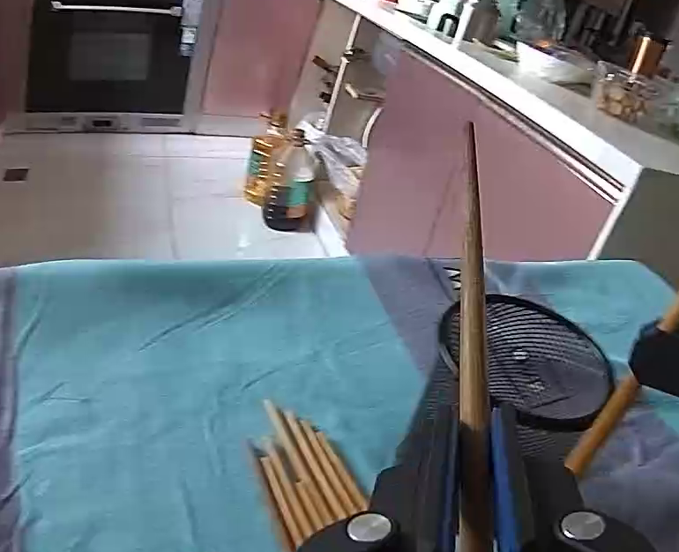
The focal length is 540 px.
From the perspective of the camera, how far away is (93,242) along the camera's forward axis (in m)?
1.599

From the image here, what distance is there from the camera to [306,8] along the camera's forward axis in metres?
2.097

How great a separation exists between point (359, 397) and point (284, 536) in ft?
0.334

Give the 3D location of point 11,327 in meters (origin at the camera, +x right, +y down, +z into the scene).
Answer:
(-0.193, 0.028, 0.273)

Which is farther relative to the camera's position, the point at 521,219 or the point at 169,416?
the point at 521,219

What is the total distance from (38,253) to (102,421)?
1.487m

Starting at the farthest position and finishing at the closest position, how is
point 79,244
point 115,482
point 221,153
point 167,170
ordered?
point 221,153, point 167,170, point 79,244, point 115,482

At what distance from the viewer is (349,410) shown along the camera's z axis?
0.297 metres

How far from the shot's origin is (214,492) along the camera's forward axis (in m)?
0.237

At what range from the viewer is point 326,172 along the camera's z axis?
1785mm

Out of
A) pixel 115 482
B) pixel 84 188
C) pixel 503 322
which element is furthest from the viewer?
pixel 84 188

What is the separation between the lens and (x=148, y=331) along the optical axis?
30.7 centimetres

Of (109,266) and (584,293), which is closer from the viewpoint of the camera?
(109,266)

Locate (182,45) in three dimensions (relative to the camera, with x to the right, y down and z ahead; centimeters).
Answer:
(-71.1, -95.5, 210.1)

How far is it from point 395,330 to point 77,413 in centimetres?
20.6

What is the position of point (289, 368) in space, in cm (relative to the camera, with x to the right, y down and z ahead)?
(-3.0, 5.3, 31.4)

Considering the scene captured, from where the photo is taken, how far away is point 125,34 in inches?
78.19

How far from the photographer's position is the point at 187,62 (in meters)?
2.159

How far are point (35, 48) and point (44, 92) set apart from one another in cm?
19.9

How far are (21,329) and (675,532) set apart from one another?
0.396m

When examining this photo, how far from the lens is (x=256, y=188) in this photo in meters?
1.922

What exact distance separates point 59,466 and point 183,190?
1.850 m

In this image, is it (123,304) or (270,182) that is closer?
(123,304)
